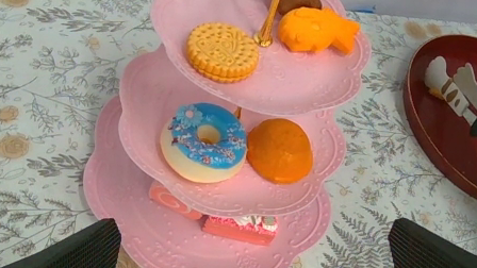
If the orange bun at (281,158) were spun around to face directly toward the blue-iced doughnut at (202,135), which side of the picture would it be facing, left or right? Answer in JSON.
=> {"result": "left"}
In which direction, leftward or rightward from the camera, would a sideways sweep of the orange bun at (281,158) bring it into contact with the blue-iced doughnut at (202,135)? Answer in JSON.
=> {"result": "leftward"}
